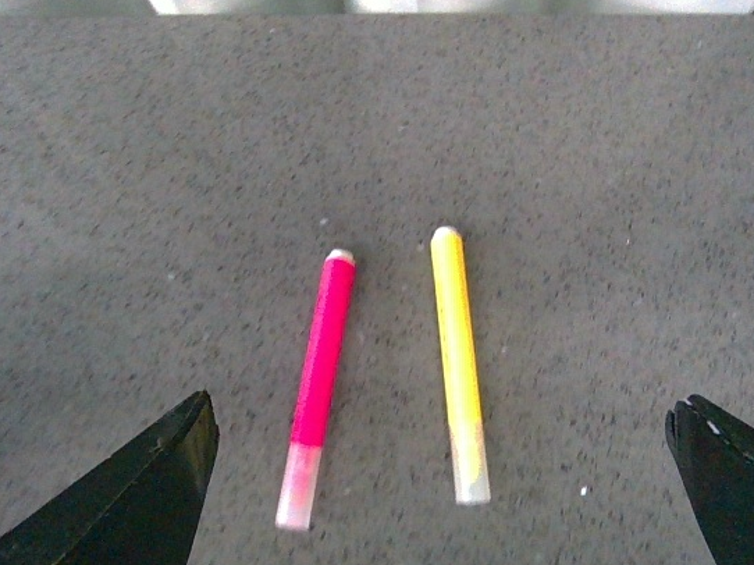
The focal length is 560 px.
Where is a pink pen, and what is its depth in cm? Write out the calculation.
Position in the image: (338, 272)
Endpoints: (291, 529), (341, 251)
Span in the image = sqrt((341 - 291)^2 + (529 - 251)^2) = 282 px
True span ≈ 13.4 cm
Distance = focal length * true span / span in the image = 560 * 13.4 / 282 = 26.6 cm
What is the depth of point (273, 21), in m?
0.353
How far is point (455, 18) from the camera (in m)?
0.343
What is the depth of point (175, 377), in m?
0.282
